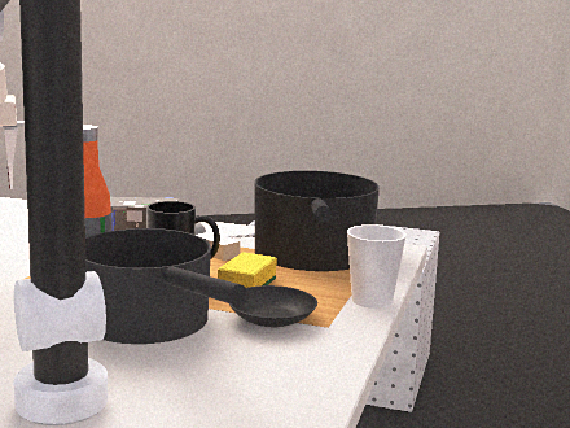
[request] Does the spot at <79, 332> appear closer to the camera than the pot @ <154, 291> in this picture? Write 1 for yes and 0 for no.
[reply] 1
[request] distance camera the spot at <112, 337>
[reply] roughly 39.2 in
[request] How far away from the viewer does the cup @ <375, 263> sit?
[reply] roughly 43.8 in
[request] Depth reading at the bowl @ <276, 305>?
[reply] roughly 44.0 in
